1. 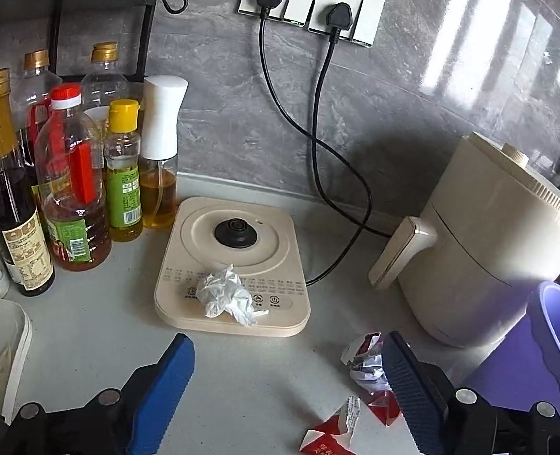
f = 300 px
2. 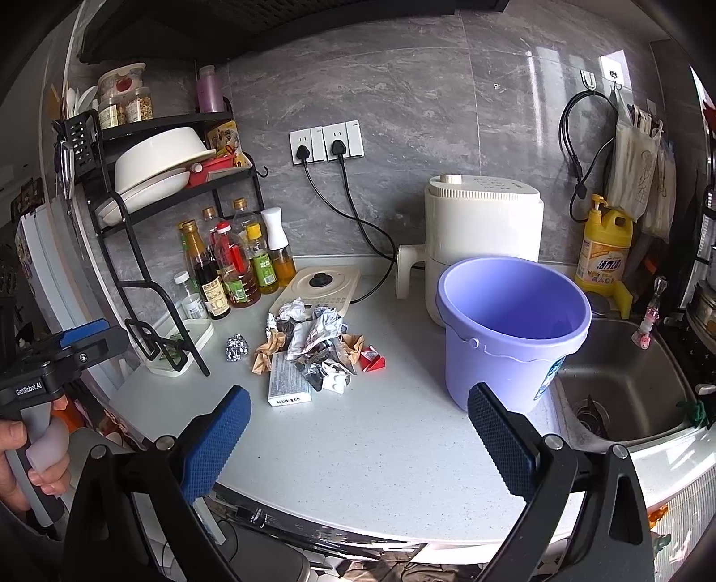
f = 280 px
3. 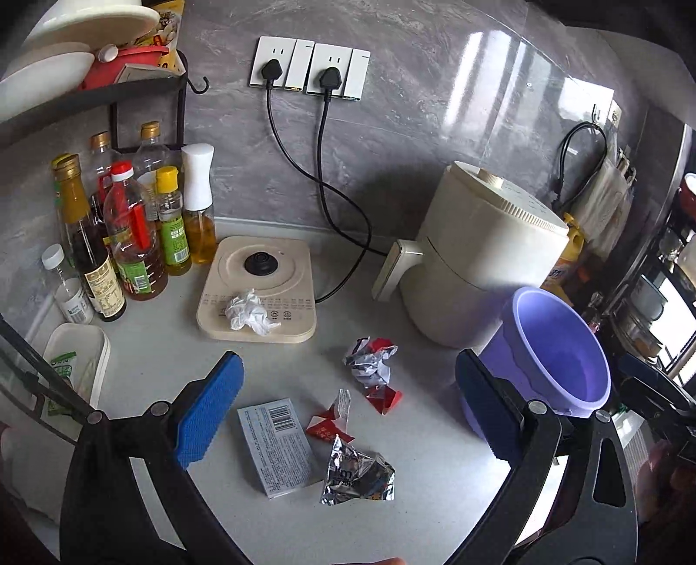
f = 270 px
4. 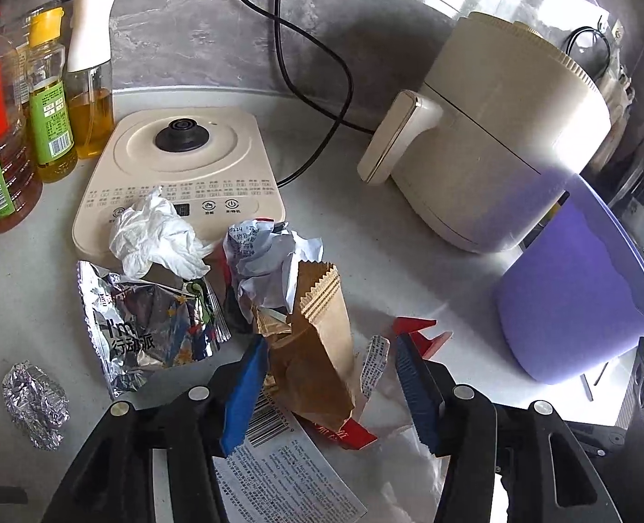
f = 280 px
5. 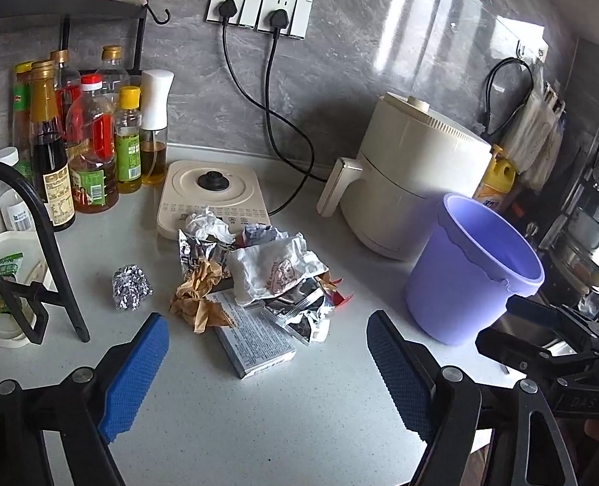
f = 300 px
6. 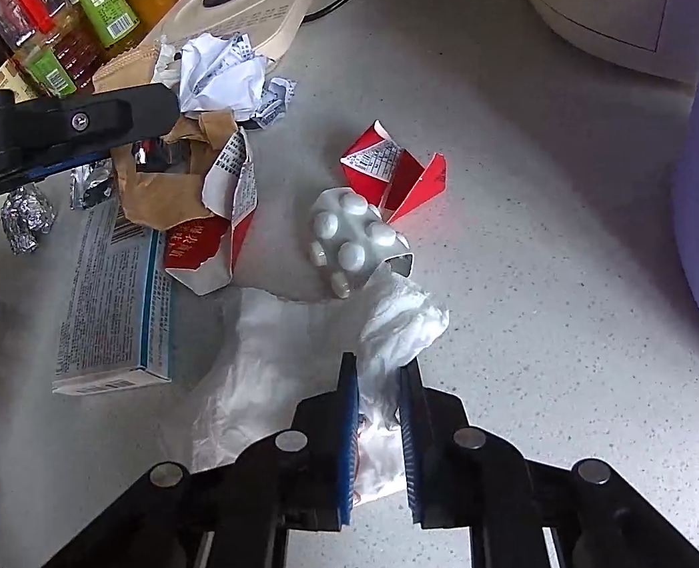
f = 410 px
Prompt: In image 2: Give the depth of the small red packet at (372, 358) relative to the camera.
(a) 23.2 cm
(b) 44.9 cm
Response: b

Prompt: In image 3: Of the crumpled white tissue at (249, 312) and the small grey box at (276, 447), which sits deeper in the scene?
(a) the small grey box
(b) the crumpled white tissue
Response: b

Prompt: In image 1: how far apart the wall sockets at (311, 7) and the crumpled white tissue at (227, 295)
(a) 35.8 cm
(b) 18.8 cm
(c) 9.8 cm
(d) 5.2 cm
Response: a

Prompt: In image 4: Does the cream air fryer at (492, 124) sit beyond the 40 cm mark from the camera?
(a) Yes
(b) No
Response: b

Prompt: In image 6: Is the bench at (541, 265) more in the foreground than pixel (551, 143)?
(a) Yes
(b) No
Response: a

